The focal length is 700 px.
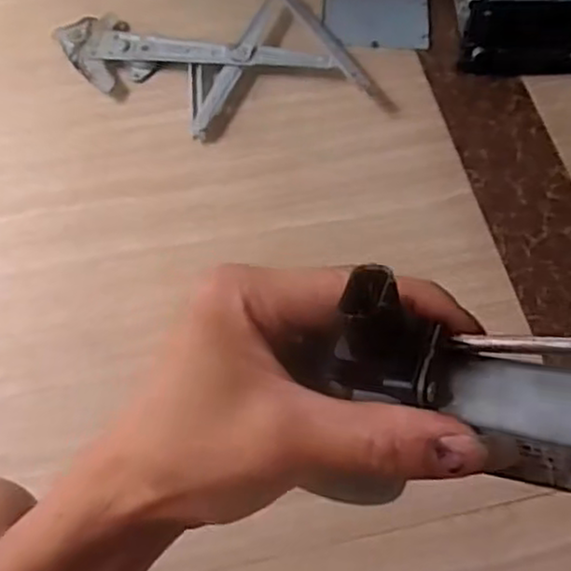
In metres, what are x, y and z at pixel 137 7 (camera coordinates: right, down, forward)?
(-0.256, -0.483, 1.196)

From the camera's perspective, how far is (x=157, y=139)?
3.546 feet

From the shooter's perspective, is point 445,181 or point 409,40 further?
point 409,40

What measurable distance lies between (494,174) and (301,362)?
0.848 meters

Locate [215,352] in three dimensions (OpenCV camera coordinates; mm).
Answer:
(-23, 22, 234)

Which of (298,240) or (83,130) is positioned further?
(83,130)

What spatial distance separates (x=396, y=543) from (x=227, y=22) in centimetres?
83.8

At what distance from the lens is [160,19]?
1176 millimetres

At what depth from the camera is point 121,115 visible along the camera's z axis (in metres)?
1.102

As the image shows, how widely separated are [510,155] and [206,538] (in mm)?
678

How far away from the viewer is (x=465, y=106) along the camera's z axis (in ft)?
3.593

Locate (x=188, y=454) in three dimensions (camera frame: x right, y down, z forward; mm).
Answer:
(-32, 56, 236)

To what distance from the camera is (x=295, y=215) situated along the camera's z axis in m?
0.999

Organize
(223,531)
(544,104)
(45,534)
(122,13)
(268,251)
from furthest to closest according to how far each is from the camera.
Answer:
(122,13), (544,104), (268,251), (223,531), (45,534)

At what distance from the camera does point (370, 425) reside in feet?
0.713

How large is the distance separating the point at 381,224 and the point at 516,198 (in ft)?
0.653

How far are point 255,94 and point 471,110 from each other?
34.4cm

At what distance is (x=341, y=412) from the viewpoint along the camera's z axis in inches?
8.77

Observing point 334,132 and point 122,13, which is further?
point 122,13

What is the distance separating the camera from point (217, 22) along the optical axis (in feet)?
3.777

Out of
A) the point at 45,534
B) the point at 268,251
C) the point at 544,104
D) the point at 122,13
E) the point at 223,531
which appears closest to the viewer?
the point at 45,534

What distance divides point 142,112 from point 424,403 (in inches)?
38.47

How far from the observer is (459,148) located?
1.031m
